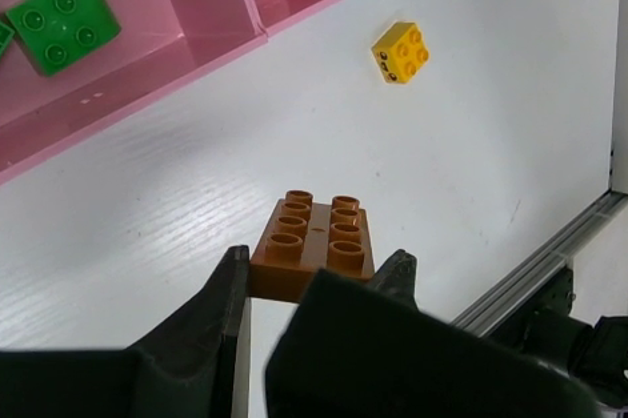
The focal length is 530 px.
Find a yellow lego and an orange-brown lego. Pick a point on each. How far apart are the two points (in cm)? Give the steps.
Yellow lego: pixel (402, 52), depth ≈ 37.0 cm
Orange-brown lego: pixel (310, 236), depth ≈ 15.7 cm
Difference across the image ≈ 14.0 cm
Depth difference = 37.0 - 15.7 = 21.3 cm
Total distance = √(difference across the image² + depth difference²) = √(14.0² + 21.3²) = 25.5 cm
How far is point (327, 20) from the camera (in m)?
0.351
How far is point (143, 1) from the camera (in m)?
0.271
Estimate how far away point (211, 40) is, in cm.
25.9
